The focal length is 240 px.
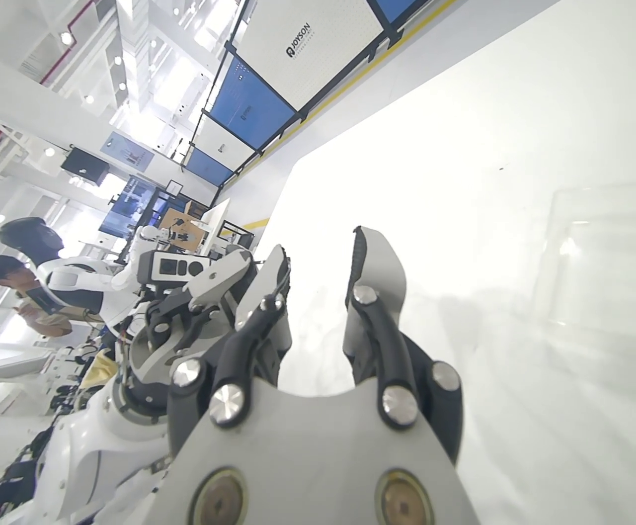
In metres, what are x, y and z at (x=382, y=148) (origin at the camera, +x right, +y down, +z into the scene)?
(0.108, -0.182, 0.401)

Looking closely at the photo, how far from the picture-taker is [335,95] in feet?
7.775

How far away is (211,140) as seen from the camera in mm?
3879

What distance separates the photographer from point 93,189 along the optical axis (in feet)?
12.949

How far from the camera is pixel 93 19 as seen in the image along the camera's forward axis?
3.320 meters

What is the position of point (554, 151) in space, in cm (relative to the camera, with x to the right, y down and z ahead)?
(21.0, -8.9, 20.4)

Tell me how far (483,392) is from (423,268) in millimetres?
120

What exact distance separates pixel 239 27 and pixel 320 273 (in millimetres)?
3265

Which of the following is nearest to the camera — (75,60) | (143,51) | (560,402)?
(560,402)

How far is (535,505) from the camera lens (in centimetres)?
13.2

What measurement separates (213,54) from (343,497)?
5.572m

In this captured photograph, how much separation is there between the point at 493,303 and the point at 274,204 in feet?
7.934

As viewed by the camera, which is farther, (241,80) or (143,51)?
(143,51)

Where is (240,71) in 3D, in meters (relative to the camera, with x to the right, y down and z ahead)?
(-0.958, -2.102, 2.614)

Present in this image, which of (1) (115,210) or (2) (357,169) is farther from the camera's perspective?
(1) (115,210)

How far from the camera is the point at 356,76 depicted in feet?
7.176

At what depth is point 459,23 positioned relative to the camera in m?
1.400

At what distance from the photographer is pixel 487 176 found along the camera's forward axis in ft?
0.790

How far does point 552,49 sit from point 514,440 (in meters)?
0.374

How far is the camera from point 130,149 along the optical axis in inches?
156.83

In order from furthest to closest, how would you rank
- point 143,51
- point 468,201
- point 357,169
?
point 143,51 > point 357,169 > point 468,201

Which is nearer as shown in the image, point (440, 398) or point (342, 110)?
point (440, 398)

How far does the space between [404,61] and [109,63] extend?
202.46 inches
